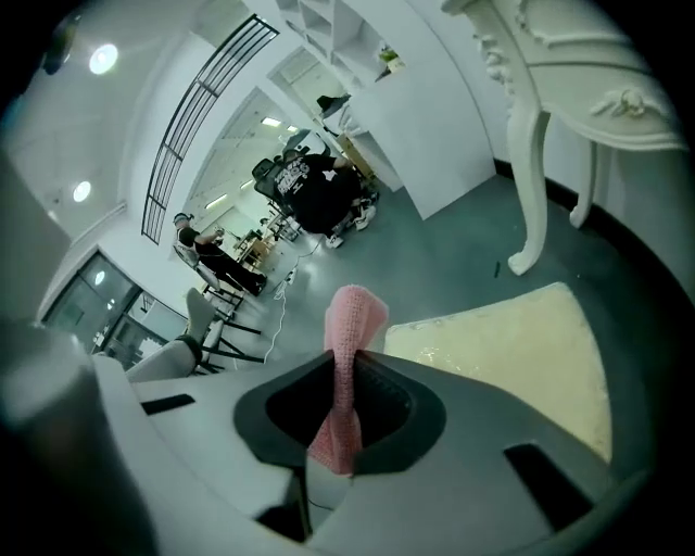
Prompt: What's farther from the viewpoint: the cloth at (x=352, y=327) or the point at (x=403, y=173)?
Response: The point at (x=403, y=173)

Prompt: Is it more than 66 cm from the camera to the point at (x=308, y=172)?
Response: Yes

Prompt: In this picture, how far from the camera is the point at (x=297, y=311) (centimeters)?
Response: 130.0 cm

